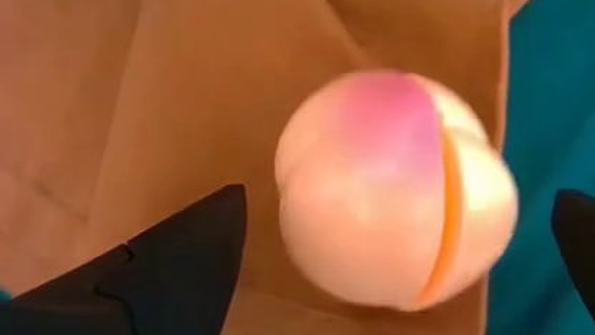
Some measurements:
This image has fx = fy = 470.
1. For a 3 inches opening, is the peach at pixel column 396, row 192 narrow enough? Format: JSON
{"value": true}
